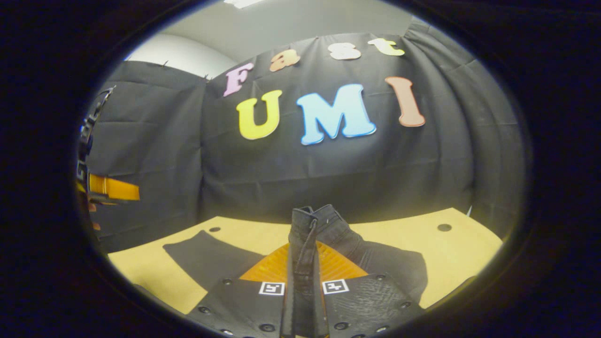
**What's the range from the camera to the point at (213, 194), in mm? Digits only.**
959

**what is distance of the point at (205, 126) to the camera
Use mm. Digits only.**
951

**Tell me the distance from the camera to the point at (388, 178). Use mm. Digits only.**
572

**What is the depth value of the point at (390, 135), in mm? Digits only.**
557

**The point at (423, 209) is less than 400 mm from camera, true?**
no

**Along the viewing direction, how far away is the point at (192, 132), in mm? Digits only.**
971

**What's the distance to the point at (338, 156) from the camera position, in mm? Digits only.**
633

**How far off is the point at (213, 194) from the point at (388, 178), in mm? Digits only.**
1101

